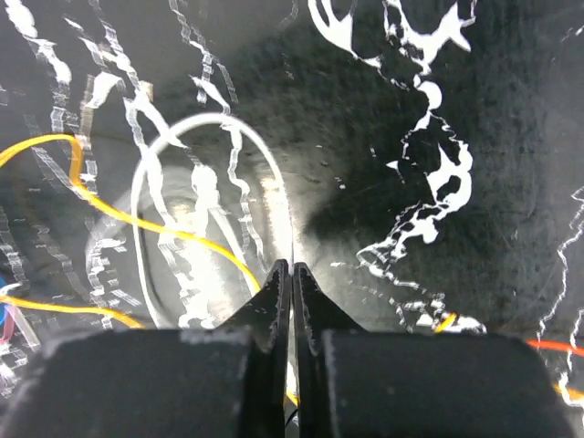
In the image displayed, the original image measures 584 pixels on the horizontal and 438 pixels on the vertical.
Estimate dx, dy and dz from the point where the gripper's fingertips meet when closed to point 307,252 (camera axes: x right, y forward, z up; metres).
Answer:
(0.008, 0.018, 0.006)

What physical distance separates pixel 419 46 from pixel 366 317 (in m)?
0.118

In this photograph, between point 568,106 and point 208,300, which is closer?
point 568,106

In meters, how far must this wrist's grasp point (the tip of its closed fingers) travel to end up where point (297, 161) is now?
0.045

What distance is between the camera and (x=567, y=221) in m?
0.131

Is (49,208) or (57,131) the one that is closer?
(57,131)

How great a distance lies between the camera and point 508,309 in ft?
0.496

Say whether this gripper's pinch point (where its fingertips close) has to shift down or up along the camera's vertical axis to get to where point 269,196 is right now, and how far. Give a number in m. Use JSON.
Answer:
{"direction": "up", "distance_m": 0.031}

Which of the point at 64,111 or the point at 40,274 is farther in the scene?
the point at 40,274

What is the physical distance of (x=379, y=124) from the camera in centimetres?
13.6

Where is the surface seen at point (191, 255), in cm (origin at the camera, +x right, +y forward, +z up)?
(-5.5, 18.7, -1.7)

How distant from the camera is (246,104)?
14.7cm

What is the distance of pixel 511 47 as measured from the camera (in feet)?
0.378

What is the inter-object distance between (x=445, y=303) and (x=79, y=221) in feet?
0.643

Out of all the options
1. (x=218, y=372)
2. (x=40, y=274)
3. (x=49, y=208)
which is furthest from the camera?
(x=40, y=274)

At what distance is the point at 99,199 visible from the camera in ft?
0.619

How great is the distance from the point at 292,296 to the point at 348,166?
6.3 cm

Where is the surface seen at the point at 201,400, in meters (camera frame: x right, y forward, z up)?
(-0.008, 0.030, -0.015)

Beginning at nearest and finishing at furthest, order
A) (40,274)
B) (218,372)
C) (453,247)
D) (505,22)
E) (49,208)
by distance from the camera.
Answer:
(218,372) → (505,22) → (453,247) → (49,208) → (40,274)

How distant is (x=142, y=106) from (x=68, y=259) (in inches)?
4.52

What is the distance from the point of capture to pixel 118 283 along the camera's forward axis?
21.1 cm

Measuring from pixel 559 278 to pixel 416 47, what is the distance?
10.5cm

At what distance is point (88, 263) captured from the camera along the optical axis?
0.211 m

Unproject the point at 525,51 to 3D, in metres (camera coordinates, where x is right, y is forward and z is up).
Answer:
(0.075, 0.115, 0.056)

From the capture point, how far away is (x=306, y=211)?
0.521ft

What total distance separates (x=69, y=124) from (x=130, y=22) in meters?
0.062

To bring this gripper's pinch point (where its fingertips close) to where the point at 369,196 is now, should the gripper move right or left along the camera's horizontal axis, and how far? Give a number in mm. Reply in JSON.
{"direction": "right", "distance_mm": 32}
